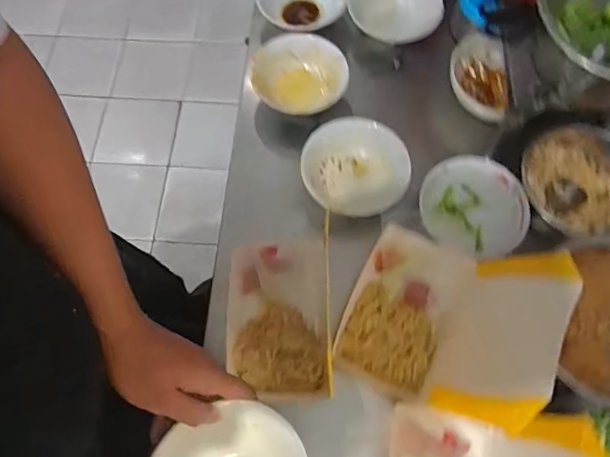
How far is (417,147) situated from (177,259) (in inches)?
39.43

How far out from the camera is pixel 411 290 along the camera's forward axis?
63.5 centimetres

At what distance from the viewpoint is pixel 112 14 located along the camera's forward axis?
201.5 cm

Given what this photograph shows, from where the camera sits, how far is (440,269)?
0.624 meters

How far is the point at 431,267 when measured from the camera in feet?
2.069

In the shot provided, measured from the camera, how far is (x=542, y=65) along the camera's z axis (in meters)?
0.606

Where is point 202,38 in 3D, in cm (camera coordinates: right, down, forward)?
(-44.6, -82.6, 194.1)

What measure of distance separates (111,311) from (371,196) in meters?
0.387

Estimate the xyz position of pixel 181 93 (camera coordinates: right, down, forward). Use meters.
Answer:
(-0.510, -0.560, 1.841)

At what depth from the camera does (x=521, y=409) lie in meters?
0.436

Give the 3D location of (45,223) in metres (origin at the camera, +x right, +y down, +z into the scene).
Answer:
(-0.233, -0.005, 0.395)

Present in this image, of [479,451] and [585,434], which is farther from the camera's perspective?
[479,451]

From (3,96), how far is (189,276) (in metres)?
1.124

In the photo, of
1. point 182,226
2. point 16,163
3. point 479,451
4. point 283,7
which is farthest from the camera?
point 182,226

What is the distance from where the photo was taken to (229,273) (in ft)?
2.011

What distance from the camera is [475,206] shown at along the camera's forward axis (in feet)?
2.245

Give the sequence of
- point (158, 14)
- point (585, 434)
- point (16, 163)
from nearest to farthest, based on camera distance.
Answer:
point (16, 163) < point (585, 434) < point (158, 14)

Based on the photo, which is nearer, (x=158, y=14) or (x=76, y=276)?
(x=76, y=276)

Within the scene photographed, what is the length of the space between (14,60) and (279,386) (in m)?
0.455

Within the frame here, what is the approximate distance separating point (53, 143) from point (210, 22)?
1793 mm

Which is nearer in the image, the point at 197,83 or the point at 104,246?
the point at 104,246

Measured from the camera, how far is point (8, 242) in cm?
37.5

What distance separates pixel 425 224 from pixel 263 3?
0.506m
